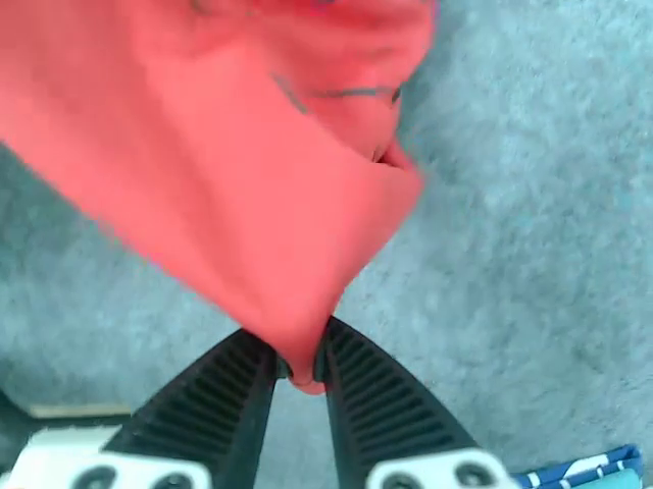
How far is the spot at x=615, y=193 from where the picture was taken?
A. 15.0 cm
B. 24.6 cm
B
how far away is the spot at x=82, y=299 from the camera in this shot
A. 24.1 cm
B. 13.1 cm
A
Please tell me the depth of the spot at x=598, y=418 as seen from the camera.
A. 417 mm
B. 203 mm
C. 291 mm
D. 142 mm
C
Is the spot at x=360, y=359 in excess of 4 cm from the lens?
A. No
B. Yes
B
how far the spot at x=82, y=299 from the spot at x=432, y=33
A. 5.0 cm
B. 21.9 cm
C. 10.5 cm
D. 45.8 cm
B
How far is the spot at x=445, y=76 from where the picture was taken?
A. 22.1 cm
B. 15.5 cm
A
